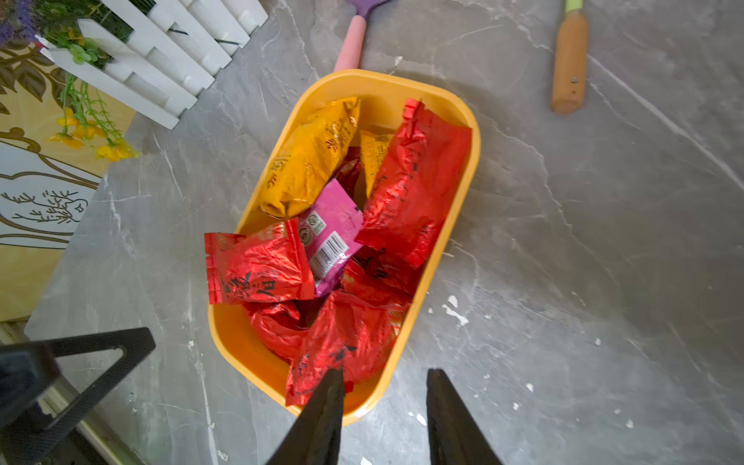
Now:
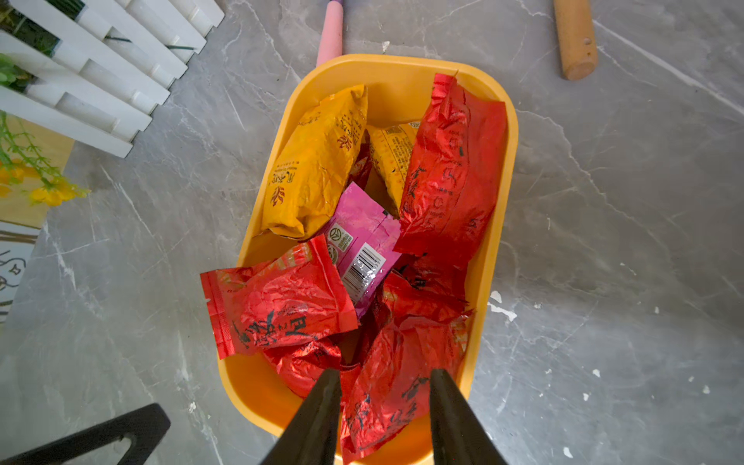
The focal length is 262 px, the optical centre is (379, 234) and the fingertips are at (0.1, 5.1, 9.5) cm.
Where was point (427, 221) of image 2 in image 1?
[381, 220]
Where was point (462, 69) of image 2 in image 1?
[443, 94]
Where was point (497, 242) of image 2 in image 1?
[443, 250]
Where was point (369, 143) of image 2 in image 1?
[360, 147]
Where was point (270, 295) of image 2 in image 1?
[249, 258]
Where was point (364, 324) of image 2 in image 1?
[320, 297]
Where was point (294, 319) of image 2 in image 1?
[265, 282]
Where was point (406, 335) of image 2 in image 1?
[339, 307]
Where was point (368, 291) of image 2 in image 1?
[332, 271]
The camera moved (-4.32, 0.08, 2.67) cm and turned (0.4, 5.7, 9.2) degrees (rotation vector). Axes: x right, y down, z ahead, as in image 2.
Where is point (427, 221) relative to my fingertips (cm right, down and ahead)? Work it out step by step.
Match in image 1: (381, 220)
Lens distortion: small
Corrected for the turn = (381, 220) rotated by (-0.4, -5.7, -9.2) degrees = (353, 224)
Shift in x = 353 - 427 = -74 px
Pixels from centre = 353 - 379 = -26 px
Depth = (focal length × move right - pixels from centre × move ahead) / shift = (262 × (-4.32) - (-26) × 2.67) / (-74) = (-1131.84 - (-69.42)) / (-74) = -1062.42 / (-74) = 14.4 cm
Right of the camera = (x - centre x) × depth / focal length = (427 - 379) × 14.4 / 262 = 2.6 cm
Down from the camera = (y - centre y) × depth / focal length = (221 - 234) × 14.4 / 262 = -0.7 cm
From the fingertips = (right, down, depth) - fingertips = (2.6, -0.7, 14.4) - (0.1, 5.1, 9.5) = (2.5, -5.8, 4.9) cm
Between the fingers? no
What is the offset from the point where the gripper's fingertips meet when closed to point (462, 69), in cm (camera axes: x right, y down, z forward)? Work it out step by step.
Match in image 1: (443, 94)
Lens distortion: small
Corrected for the turn = (443, 94) rotated by (-0.4, -5.7, -9.2) degrees = (393, 92)
Shift in x = 393 - 462 = -69 px
Pixels from centre = 393 - 379 = 14 px
Depth = (focal length × move right - pixels from centre × move ahead) / shift = (262 × (-4.32) - 14 × 2.67) / (-69) = (-1131.84 - 37.38) / (-69) = -1169.22 / (-69) = 16.9 cm
Right of the camera ≈ 5.4 cm
Down from the camera ≈ -9.9 cm
From the fingertips = (right, down, depth) - fingertips = (5.4, -9.9, 16.9) - (0.1, 5.1, 9.5) = (5.3, -15.0, 7.4) cm
Between the fingers? no
